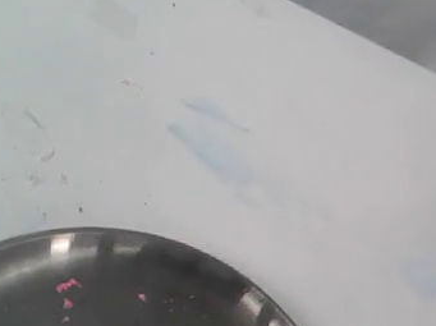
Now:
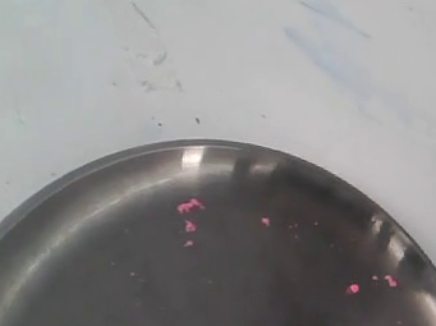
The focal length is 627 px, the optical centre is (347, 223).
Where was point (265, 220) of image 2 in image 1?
[141, 296]
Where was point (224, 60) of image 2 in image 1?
[109, 155]
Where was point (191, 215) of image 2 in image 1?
[69, 293]
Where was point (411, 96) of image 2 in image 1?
[287, 182]
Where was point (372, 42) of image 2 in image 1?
[252, 136]
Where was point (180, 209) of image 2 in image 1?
[59, 288]
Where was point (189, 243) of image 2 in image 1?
[66, 319]
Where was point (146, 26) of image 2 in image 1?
[35, 127]
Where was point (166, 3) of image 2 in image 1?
[56, 107]
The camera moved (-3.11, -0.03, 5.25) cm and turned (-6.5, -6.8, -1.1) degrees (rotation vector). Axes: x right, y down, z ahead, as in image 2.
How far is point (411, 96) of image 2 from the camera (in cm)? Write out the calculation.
Same point in image 1: (287, 182)
Lens distortion: small
Corrected for the turn = (287, 182) rotated by (6.5, 6.8, 1.1) degrees = (363, 110)
Disparity in x = 363 - 411 = -48 px
Pixels from centre = 363 - 347 = 16 px
Depth = (focal length * move right - pixels from centre * move ahead) / disparity = (627 * (-3.11) - 16 * 5.25) / (-48) = (-1949.97 - 84) / (-48) = -2033.97 / (-48) = 42.4 cm
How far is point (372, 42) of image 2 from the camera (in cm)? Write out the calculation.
Same point in image 1: (252, 136)
Lens distortion: small
Corrected for the turn = (252, 136) rotated by (6.5, 6.8, 1.1) degrees = (328, 62)
Disparity in x = 328 - 372 = -44 px
Pixels from centre = 328 - 347 = -19 px
Depth = (focal length * move right - pixels from centre * move ahead) / disparity = (627 * (-3.11) - (-19) * 5.25) / (-44) = (-1949.97 - (-99.75)) / (-44) = -1850.22 / (-44) = 42.1 cm
